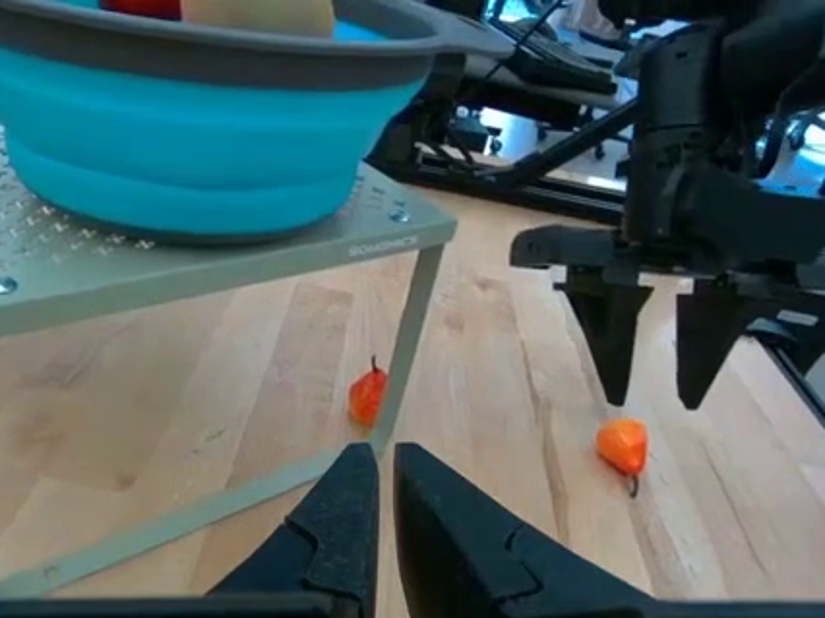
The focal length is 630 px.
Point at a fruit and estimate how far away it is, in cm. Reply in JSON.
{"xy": [620, 446], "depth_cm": 39.3}
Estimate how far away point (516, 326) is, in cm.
52.5
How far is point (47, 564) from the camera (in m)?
0.286
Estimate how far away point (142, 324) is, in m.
0.447
